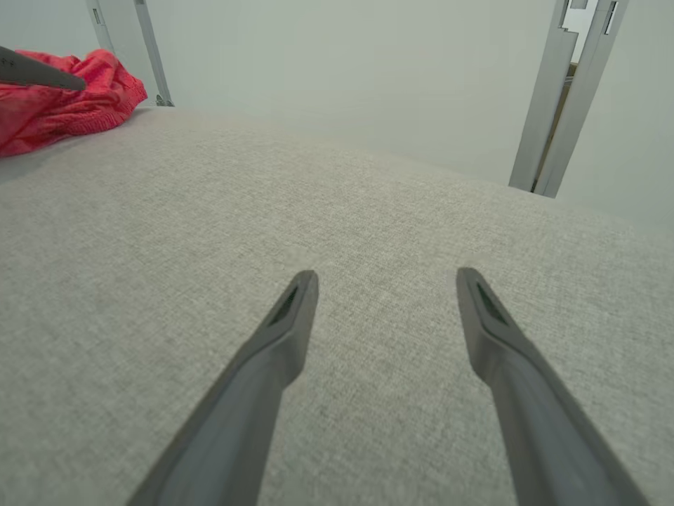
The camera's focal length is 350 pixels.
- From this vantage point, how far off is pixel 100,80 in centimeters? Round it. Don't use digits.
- thirty-seven centimetres
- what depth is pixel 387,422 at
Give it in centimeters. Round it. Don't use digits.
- eleven centimetres
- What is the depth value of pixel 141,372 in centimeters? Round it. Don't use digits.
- thirteen centimetres
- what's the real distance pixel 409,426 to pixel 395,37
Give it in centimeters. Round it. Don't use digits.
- sixty centimetres
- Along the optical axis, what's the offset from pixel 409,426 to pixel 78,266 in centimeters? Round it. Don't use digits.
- seven centimetres
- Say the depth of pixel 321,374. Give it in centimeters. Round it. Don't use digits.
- twelve centimetres
